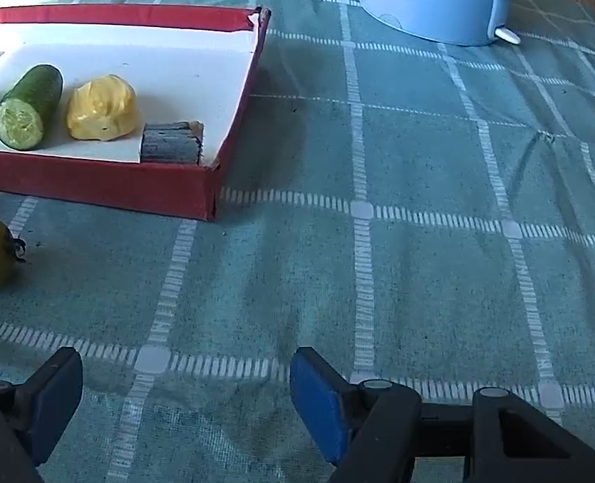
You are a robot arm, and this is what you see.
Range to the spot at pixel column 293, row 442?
19cm
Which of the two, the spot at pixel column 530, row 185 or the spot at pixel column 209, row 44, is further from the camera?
the spot at pixel column 209, row 44
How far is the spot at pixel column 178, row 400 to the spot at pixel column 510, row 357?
15cm
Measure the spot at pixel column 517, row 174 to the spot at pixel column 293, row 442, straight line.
23cm
